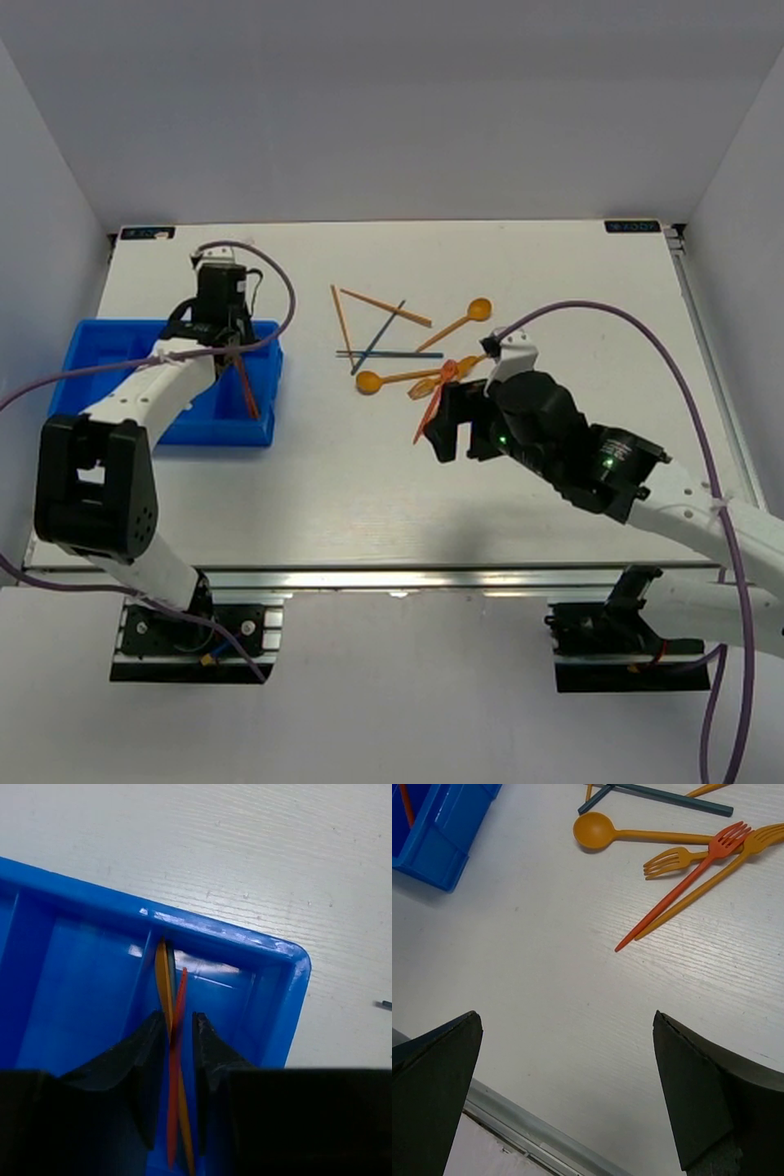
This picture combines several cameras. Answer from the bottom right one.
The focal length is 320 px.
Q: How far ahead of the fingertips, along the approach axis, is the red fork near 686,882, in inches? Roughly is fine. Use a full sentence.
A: In the gripper's forward direction, the gap from the tips to the red fork near 686,882 measures 8 inches.
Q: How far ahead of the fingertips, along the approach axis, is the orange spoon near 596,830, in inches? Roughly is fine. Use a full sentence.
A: In the gripper's forward direction, the gap from the tips to the orange spoon near 596,830 measures 11 inches.
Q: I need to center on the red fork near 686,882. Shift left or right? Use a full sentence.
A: Relative to my fingers, the red fork near 686,882 is on my right.
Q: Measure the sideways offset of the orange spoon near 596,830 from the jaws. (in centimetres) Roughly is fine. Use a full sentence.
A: The lateral move that lines the hand up with the orange spoon near 596,830 is 2 centimetres right.
